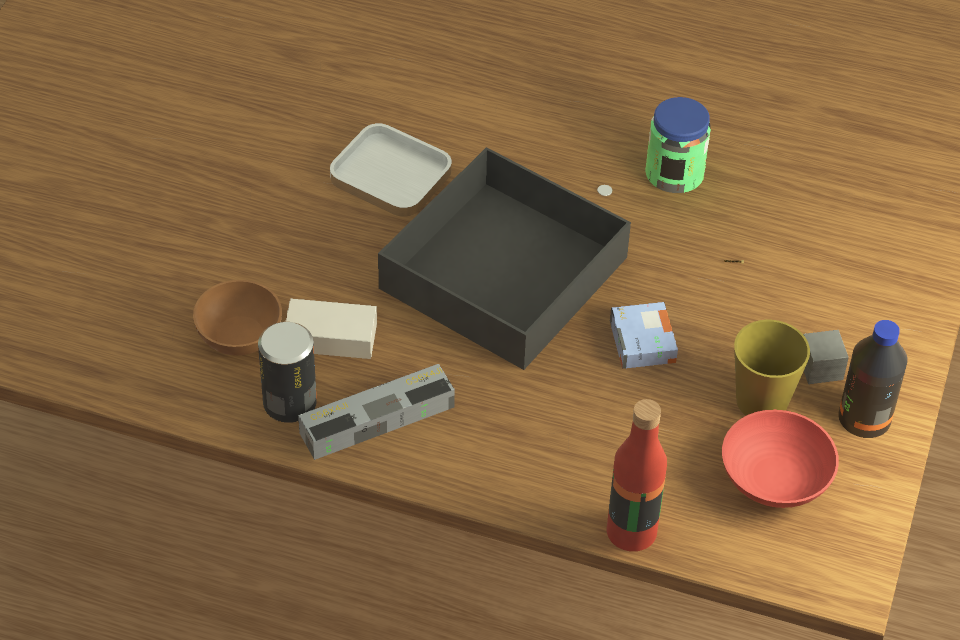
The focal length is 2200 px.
Of the spot at (699,608) and the bowl at (236,315), the one farther from the camera is the spot at (699,608).
Measured from the camera, the farther of the spot at (918,627) and the bin at (504,257) is the spot at (918,627).
The spot at (202,72) is at a depth of 10.2 feet.
Measured in 3D, the distance from the bowl at (236,315) to the bin at (504,257) is 1.2 feet.
